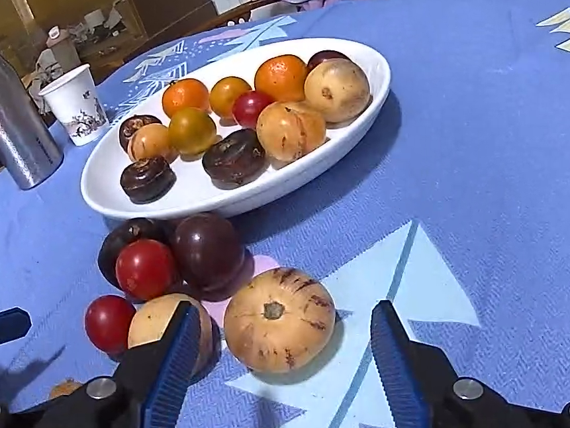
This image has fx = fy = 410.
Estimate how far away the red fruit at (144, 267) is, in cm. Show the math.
Actual size ≈ 2.9 cm
Edges: (136, 240), (154, 297)
Size in the image = √((154 - 136)² + (297 - 240)²) = 60 px
Distance from the camera = focal length × actual size / size in the image = 410 × 2.9 / 60 = 19.8 cm
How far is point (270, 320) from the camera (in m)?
0.158
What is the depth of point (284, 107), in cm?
25.1
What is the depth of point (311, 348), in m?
0.154
